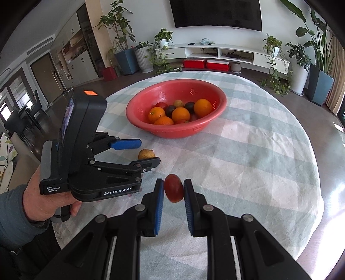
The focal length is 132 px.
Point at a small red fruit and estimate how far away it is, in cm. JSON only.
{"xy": [174, 188], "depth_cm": 11.3}
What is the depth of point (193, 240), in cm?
13.3
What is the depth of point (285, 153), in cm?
18.1
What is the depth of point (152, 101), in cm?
30.3
